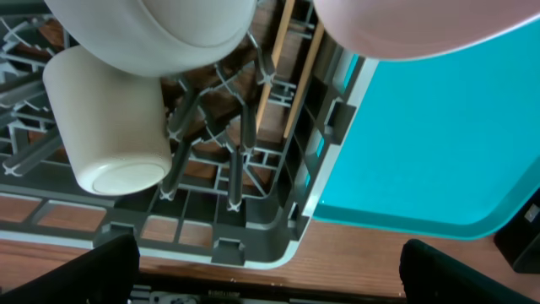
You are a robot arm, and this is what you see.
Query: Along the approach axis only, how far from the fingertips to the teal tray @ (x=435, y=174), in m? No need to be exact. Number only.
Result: 0.22
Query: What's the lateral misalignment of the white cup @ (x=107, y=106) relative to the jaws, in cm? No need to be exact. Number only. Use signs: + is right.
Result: -10
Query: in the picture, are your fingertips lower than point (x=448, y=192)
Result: yes
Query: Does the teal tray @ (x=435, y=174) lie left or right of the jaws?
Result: right
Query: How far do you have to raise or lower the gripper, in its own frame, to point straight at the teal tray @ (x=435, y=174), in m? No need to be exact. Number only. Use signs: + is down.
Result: 0.10
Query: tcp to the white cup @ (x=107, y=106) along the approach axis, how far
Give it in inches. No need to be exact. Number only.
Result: 3
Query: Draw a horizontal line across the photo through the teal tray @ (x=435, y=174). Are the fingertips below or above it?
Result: below
